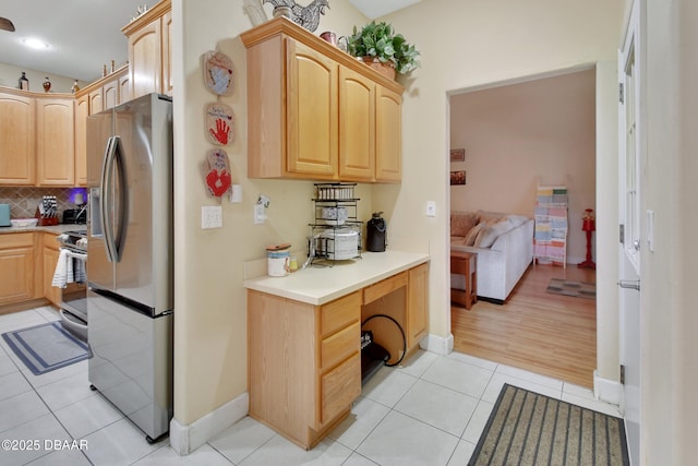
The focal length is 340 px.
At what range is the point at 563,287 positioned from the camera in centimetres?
478

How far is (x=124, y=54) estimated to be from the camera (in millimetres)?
3697

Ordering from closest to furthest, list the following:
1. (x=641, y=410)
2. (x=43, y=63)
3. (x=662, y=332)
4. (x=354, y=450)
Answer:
(x=662, y=332) → (x=641, y=410) → (x=354, y=450) → (x=43, y=63)

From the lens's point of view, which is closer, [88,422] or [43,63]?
[88,422]

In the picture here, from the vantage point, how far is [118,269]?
1.89m

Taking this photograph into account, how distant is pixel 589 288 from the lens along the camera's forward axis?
4.71 meters

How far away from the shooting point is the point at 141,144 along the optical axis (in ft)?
5.60

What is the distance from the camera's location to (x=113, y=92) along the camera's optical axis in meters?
3.27

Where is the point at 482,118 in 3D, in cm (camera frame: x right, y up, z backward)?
(269, 230, -686)

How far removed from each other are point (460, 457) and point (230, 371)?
128 centimetres

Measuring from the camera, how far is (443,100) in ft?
8.75

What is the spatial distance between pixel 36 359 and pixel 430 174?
342 cm

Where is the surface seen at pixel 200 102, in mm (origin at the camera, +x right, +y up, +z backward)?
(-743, 654, -1701)

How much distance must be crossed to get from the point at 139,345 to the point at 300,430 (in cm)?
96

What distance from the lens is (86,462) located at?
1.63m

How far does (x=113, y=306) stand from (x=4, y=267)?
2.76 m

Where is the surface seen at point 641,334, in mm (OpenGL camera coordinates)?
(1033, -358, -1202)

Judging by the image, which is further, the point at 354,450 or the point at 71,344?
the point at 71,344

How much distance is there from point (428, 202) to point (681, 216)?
6.74 ft

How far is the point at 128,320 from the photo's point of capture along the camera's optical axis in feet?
6.10

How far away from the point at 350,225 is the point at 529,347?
6.11ft

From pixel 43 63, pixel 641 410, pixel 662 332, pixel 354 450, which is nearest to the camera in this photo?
pixel 662 332
